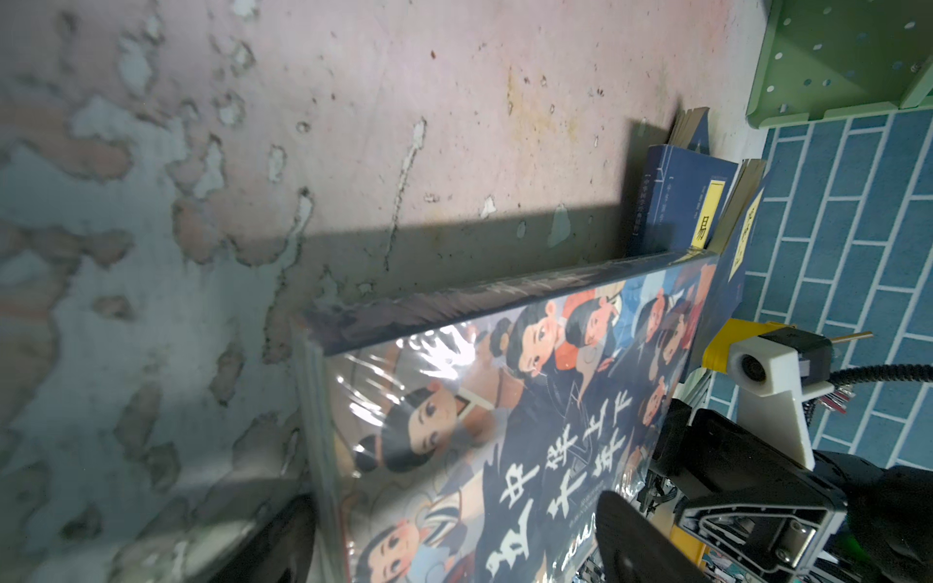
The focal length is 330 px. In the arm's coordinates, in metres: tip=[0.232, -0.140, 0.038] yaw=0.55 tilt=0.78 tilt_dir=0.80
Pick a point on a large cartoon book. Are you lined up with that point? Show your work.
Large cartoon book: at (484, 399)
Spot straight below the gripper: (445, 503)
Error right in the picture ≈ 0.013 m
Error up in the picture ≈ 0.027 m
Picture right, in the arm's axes = (cos(yaw), sin(yaw)) = (cos(0.55), sin(0.55)) = (0.853, 0.523)
Picture up, in the arm's axes = (-sin(yaw), cos(yaw)) = (-0.523, 0.853)
Move = error right · picture right + error up · picture up = 0.013 · (0.853, 0.523) + 0.027 · (-0.523, 0.853) = (-0.003, 0.030) m
Target = tip + move = (0.232, -0.140) + (-0.003, 0.030) = (0.229, -0.110) m
Distance to move = √((-0.003)² + 0.030²) = 0.030 m
Lined up (within 0.02 m)? 0.030 ≥ 0.02, so no
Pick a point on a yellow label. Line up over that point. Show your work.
Yellow label: at (753, 209)
Spot straight below the gripper: (445, 503)
Error right in the picture ≈ 0.362 m
Error up in the picture ≈ 0.080 m
Picture right, in the arm's axes = (cos(yaw), sin(yaw)) = (cos(0.55), sin(0.55)) = (0.853, 0.523)
Picture up, in the arm's axes = (-sin(yaw), cos(yaw)) = (-0.523, 0.853)
Move = error right · picture right + error up · picture up = 0.362 · (0.853, 0.523) + 0.080 · (-0.523, 0.853) = (0.267, 0.258) m
Target = tip + move = (0.232, -0.140) + (0.267, 0.258) = (0.499, 0.118) m
Distance to move = √(0.267² + 0.258²) = 0.371 m
Lined up already (within 0.02 m)? 0.371 ≥ 0.02, so no
